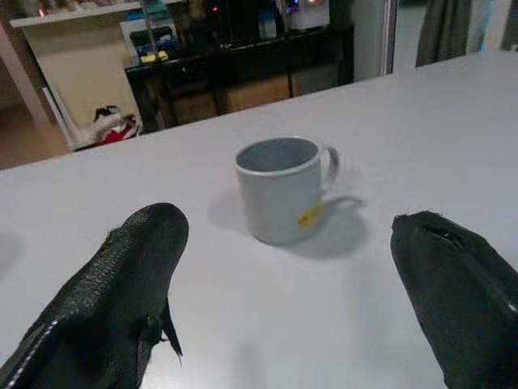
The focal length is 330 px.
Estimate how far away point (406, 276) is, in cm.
9.3
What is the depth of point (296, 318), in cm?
23.2
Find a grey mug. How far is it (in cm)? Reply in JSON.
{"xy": [278, 187], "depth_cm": 26.0}
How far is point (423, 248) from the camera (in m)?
0.082
